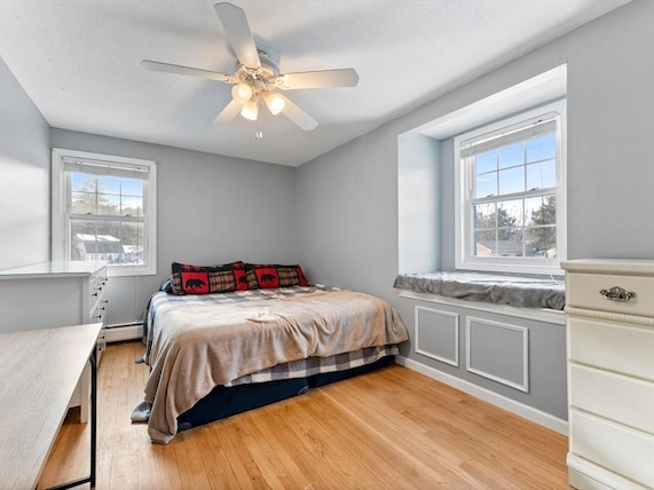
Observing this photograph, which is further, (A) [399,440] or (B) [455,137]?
(B) [455,137]

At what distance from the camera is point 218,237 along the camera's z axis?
4.09 metres

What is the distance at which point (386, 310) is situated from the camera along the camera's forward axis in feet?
9.55

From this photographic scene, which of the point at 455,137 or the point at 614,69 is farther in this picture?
the point at 455,137

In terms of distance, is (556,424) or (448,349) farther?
(448,349)

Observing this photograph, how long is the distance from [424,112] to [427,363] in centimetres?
219

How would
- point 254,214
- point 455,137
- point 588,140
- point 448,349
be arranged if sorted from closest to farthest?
point 588,140, point 448,349, point 455,137, point 254,214

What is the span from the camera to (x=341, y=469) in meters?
1.58

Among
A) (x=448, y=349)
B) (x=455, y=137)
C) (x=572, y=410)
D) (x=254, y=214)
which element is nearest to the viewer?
(x=572, y=410)

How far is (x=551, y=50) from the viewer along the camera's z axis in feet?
6.39

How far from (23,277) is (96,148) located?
2.23 m

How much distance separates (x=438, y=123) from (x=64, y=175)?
12.5 feet

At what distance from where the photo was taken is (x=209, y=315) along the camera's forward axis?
2.27 meters

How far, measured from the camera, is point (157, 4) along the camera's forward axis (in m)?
1.53

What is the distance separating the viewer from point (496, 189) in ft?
9.33

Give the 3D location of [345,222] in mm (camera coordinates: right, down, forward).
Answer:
(211, -268, 3724)

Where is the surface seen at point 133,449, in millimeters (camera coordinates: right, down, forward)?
(-1074, 1132, 1662)

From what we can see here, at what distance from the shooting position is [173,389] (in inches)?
69.2

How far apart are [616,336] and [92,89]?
3.62 meters

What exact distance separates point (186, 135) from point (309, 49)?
2044 millimetres

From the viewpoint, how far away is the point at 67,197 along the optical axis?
10.6 ft

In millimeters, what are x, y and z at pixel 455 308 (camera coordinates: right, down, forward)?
(1033, 515, 2551)

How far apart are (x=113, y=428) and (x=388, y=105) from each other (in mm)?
3124
